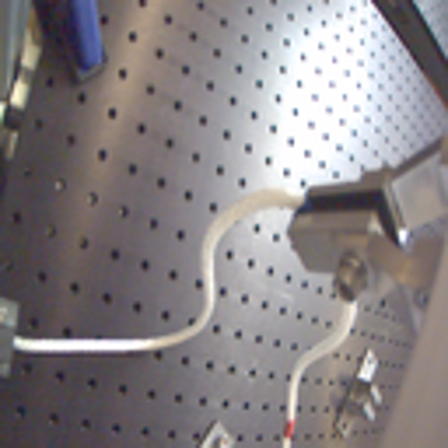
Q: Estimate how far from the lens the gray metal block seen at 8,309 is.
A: Looking through the camera, the gray metal block seen at 8,309 is about 0.211 meters away.
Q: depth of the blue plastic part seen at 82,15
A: The blue plastic part seen at 82,15 is at a depth of 0.189 meters.
